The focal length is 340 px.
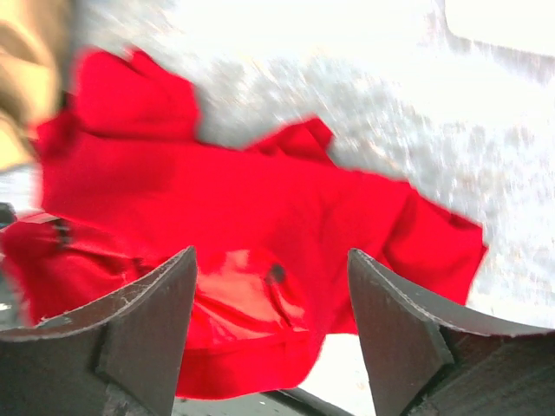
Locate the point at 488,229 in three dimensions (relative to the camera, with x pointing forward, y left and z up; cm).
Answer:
(31.8, -20.1, -1.9)

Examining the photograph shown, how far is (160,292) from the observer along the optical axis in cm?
10.2

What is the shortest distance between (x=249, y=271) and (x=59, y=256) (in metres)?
0.171

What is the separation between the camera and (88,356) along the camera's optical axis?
0.063 m

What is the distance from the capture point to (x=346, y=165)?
34.3 cm

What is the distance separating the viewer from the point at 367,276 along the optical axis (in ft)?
0.385

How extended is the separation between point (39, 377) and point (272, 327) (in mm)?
279

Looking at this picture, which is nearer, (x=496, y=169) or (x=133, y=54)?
(x=496, y=169)

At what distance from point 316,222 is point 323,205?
0.53 inches

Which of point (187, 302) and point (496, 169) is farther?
point (496, 169)

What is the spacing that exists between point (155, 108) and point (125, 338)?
0.309m

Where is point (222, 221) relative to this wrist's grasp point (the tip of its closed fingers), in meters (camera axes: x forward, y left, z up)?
(0.111, 0.039, 0.011)

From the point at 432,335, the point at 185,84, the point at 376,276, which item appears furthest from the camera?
the point at 185,84

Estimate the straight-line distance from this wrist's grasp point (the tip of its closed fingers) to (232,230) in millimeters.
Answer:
113

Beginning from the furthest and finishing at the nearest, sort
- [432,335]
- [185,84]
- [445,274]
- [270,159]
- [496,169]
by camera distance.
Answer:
1. [185,84]
2. [496,169]
3. [445,274]
4. [270,159]
5. [432,335]

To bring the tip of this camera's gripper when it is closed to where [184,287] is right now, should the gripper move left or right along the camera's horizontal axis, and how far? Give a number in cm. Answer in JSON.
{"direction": "left", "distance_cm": 3.2}

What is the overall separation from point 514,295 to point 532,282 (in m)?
0.019

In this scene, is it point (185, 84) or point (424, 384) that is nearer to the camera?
point (424, 384)

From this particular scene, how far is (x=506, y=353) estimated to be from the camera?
0.048 m

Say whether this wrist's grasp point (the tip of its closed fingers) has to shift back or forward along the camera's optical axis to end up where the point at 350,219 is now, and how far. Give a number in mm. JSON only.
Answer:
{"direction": "forward", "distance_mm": 110}

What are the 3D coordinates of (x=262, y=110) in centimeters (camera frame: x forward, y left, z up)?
(35.9, 1.5, 10.4)

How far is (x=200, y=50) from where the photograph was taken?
1.224 feet

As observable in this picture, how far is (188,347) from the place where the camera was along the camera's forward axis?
33.1 cm

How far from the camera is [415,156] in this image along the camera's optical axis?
33.1 centimetres

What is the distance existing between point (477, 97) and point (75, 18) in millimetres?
458

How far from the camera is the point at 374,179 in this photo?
273 mm

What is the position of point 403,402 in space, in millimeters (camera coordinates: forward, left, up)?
(85, -32, -49)
